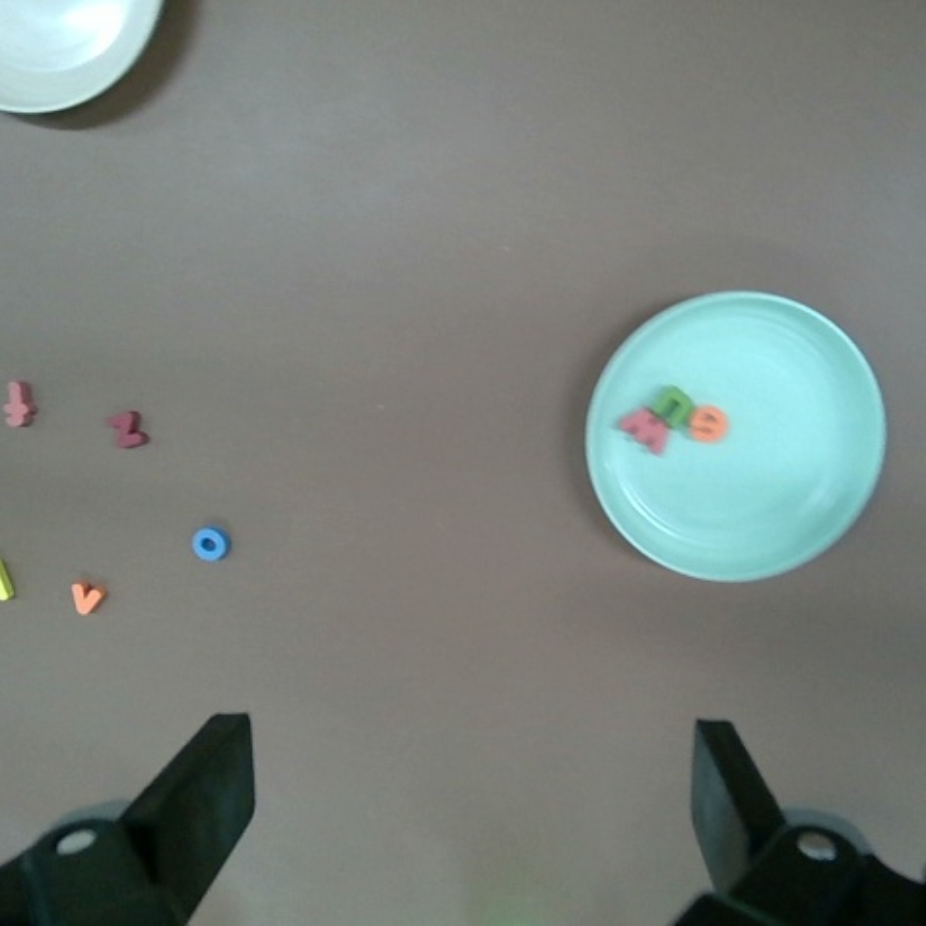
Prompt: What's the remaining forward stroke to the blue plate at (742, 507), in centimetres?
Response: 37.5

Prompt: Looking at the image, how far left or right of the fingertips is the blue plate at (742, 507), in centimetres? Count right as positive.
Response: 16.8

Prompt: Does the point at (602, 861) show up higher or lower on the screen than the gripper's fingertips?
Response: lower

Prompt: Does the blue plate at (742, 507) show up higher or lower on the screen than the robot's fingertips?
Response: higher

